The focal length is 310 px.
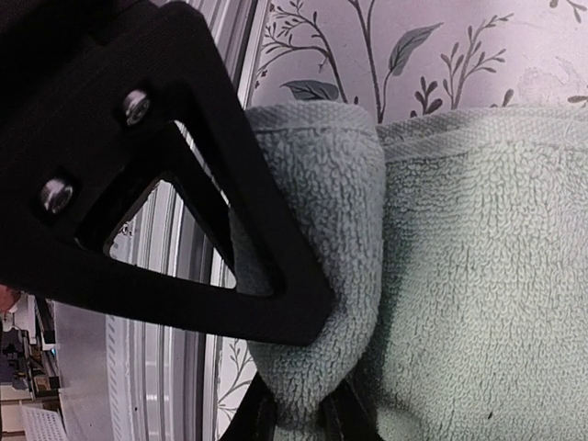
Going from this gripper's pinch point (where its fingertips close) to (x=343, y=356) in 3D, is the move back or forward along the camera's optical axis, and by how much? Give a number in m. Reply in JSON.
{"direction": "back", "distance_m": 0.017}

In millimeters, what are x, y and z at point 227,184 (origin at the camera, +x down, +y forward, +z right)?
(-7, 64, -14)

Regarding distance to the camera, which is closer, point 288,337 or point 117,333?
point 288,337

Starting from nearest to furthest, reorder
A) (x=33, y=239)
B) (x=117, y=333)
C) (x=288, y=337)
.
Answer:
1. (x=33, y=239)
2. (x=288, y=337)
3. (x=117, y=333)

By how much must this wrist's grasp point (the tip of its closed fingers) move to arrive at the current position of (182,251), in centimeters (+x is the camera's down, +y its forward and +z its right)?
(-3.2, 8.7, -6.9)

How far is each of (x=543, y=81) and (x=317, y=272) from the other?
0.091 metres

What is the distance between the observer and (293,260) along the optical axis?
0.069 meters

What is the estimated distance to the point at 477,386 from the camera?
0.229ft

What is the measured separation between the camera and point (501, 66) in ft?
0.258

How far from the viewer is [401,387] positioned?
0.084 metres

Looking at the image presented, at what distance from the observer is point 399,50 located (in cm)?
10.2

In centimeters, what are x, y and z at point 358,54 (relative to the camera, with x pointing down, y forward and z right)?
(-6.6, 11.4, 2.6)

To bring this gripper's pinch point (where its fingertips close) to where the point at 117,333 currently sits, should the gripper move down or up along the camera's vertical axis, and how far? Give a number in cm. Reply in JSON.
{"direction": "down", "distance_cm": 4.8}

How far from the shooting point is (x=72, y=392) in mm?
388

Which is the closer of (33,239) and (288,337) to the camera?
(33,239)

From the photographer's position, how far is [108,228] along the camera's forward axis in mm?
87

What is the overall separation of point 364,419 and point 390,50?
12.1 centimetres

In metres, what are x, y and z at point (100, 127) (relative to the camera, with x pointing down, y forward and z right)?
(-0.015, 0.045, -0.033)

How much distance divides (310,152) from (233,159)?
0.020m

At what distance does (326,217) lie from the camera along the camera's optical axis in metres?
0.074

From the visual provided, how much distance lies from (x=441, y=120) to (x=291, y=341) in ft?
0.251

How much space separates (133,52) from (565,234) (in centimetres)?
10.6

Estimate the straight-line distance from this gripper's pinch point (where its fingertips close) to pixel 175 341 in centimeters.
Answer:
11.6

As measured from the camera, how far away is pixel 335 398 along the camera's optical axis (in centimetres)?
7.3

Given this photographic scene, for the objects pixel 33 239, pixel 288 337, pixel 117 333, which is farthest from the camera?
pixel 117 333
